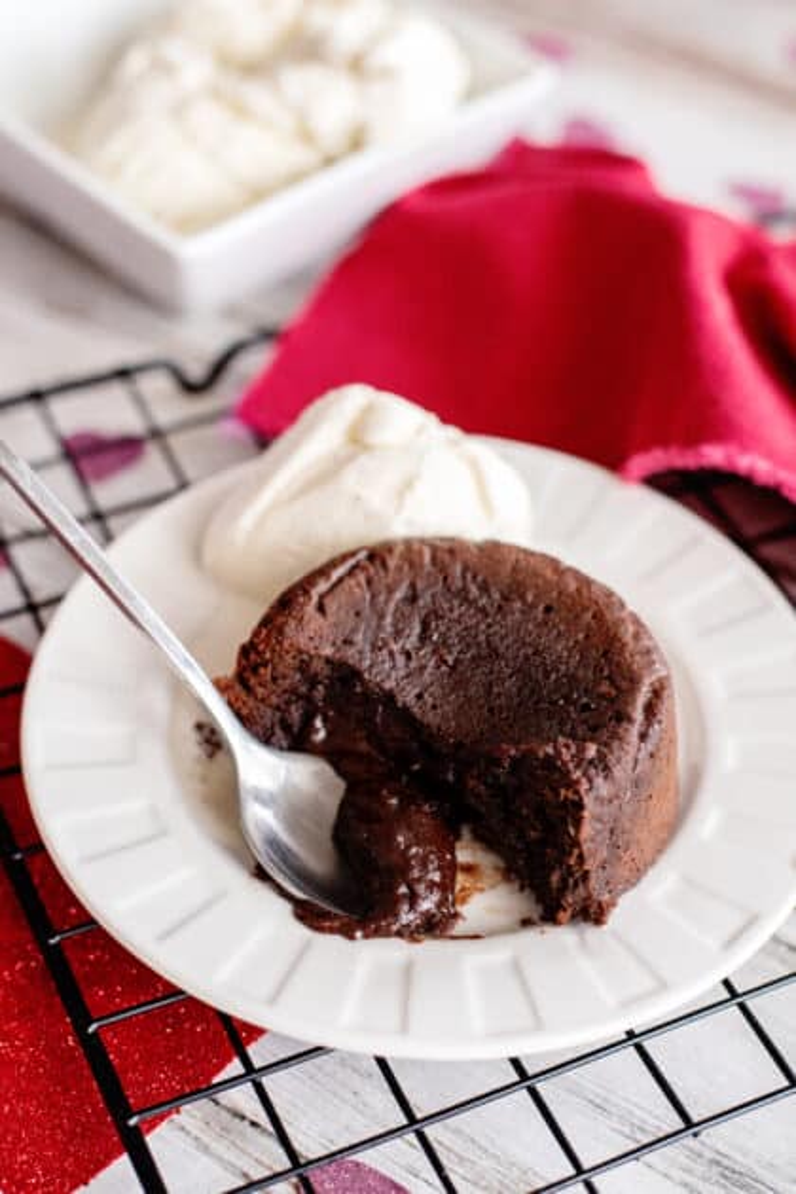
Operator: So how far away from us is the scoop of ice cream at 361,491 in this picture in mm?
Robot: 461 millimetres.
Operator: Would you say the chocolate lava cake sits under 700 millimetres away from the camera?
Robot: Yes.
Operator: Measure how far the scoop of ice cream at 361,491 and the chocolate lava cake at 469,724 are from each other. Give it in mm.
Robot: 54 millimetres.
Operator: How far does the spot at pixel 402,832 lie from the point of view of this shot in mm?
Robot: 426 millimetres.
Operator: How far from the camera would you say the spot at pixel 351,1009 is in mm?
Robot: 394 millimetres.
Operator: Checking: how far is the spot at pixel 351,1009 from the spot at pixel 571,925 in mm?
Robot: 45 millimetres.
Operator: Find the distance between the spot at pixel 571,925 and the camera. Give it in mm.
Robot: 415 millimetres.
